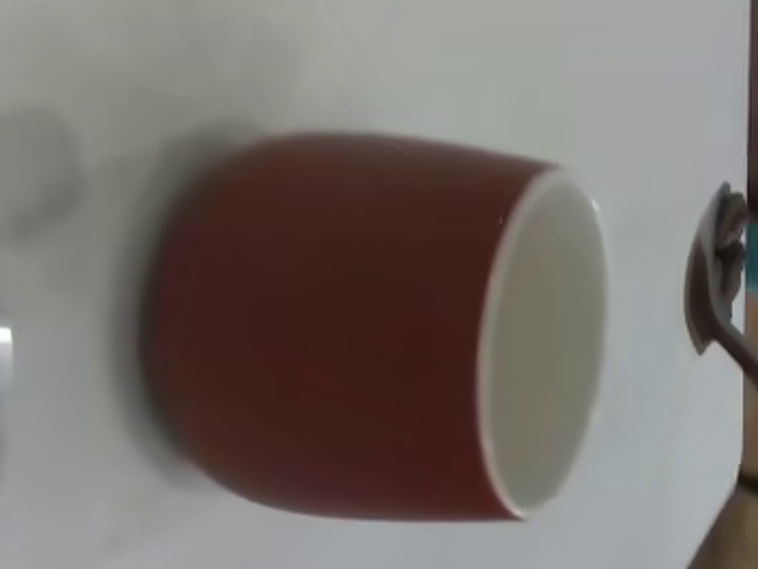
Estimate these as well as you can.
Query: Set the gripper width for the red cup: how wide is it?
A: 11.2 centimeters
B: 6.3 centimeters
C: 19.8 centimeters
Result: A
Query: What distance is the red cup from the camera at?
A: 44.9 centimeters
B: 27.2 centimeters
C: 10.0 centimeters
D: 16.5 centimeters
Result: B
